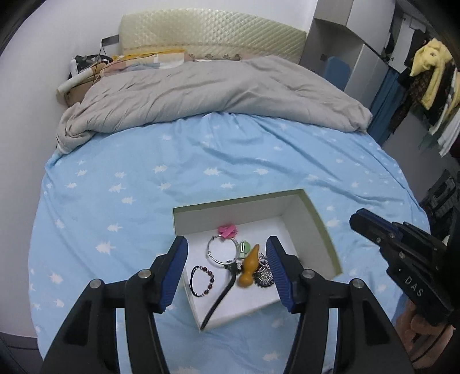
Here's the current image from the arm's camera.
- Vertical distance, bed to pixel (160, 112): 0.040 metres
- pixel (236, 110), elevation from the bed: 0.015 metres
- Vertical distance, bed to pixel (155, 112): 0.043 metres
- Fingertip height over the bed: 0.209 metres
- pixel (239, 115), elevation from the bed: 0.000 metres
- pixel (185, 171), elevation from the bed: 0.000 metres
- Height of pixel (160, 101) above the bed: 0.066 metres
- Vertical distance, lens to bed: 0.334 metres
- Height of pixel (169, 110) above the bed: 0.041 metres
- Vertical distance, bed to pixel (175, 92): 0.077 metres
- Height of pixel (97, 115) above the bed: 0.073 metres
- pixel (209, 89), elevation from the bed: 0.082 metres
